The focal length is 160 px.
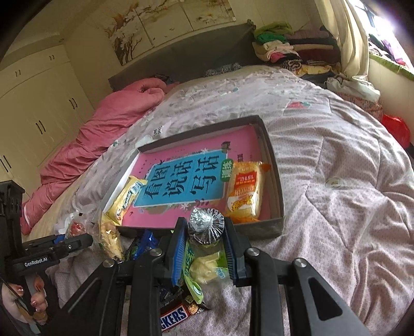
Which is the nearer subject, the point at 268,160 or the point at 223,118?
the point at 268,160

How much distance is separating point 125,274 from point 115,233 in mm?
130

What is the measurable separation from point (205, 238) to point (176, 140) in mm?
292

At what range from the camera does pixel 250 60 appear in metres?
1.433

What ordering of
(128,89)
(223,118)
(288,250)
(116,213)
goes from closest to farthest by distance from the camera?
1. (288,250)
2. (116,213)
3. (223,118)
4. (128,89)

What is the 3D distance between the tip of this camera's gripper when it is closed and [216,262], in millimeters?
50

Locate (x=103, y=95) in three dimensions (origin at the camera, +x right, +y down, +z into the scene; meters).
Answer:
(-1.737, -1.469, 2.019)

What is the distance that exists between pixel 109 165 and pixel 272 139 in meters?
0.472

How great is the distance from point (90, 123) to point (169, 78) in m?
1.407

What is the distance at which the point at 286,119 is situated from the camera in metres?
0.285

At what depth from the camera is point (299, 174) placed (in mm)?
194

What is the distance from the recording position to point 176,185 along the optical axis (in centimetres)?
26.0

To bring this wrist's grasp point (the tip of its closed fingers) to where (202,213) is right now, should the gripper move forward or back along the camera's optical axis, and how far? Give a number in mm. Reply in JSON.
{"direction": "back", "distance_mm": 25}

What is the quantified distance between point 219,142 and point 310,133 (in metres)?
0.176

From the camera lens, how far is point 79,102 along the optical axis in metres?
1.850

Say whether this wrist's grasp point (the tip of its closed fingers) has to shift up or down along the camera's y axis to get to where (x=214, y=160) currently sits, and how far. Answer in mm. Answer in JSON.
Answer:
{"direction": "up", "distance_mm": 72}

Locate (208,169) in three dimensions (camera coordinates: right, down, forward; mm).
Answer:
(6, -18, 258)

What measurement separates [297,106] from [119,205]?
45.8 centimetres

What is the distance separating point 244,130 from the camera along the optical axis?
29.1cm

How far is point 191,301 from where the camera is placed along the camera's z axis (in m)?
0.124

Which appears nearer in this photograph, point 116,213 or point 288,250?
point 288,250

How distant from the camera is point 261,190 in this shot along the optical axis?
6.55 inches

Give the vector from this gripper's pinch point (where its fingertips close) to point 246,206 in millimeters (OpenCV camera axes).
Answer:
(37, -12, 17)

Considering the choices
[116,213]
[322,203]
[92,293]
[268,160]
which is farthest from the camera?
[116,213]

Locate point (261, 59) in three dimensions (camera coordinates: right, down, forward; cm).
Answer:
(63.1, -137.1, 132.3)

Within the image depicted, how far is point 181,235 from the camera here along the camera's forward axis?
0.318ft
